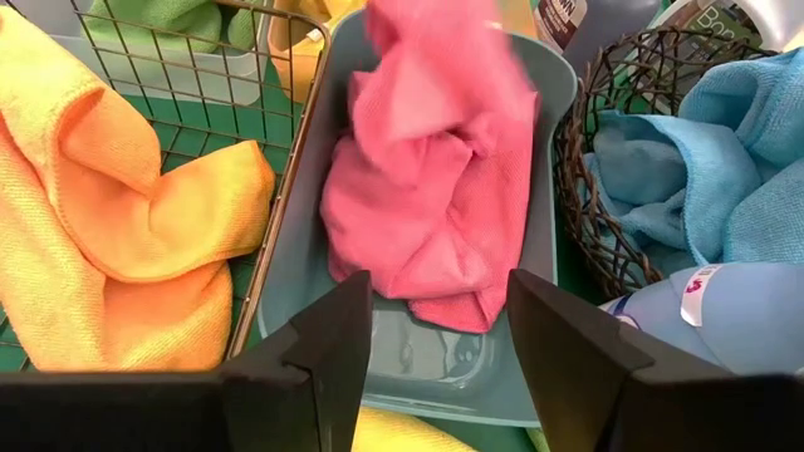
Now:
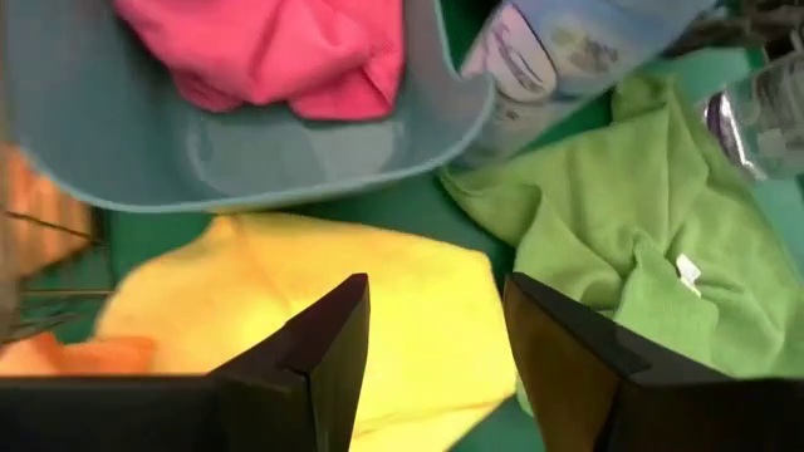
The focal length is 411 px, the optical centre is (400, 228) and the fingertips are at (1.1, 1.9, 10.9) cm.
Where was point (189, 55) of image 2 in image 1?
[354, 255]
